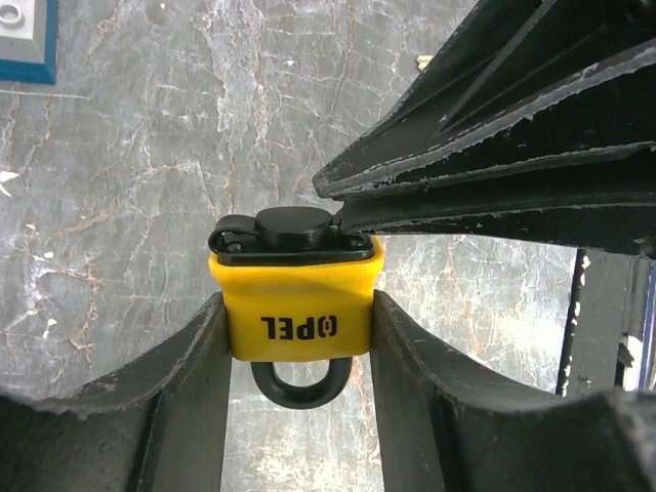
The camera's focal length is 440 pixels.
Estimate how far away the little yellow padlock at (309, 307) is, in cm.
12.4
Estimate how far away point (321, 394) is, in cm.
14.3
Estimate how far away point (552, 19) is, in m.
0.09
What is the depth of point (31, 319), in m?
0.20
